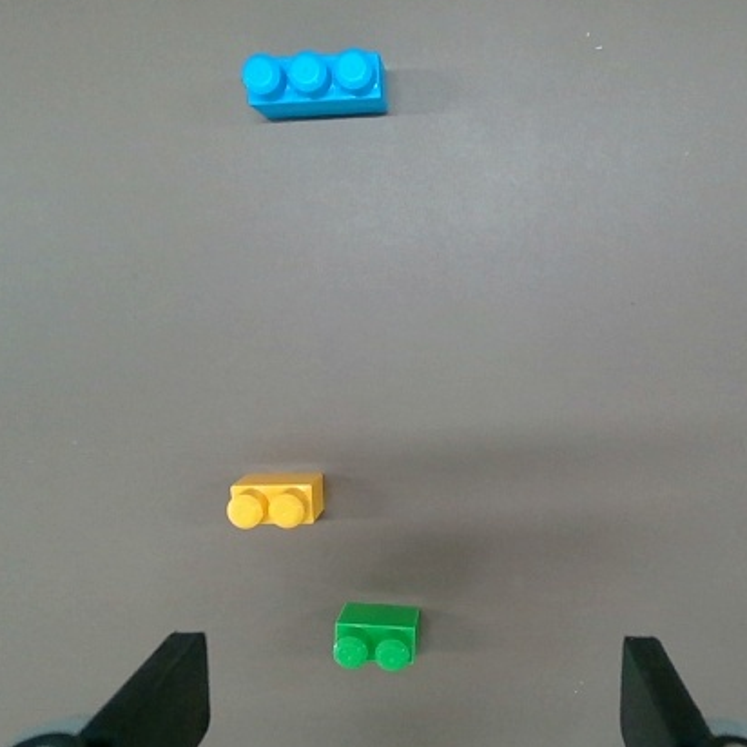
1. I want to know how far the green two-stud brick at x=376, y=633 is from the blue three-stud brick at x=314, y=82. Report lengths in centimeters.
40.4 cm
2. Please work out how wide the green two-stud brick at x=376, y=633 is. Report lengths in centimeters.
4.6 cm
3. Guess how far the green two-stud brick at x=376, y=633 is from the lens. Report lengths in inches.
21.2 in
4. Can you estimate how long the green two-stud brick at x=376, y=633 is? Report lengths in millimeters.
66 mm
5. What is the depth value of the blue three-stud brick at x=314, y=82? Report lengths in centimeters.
47.8 cm
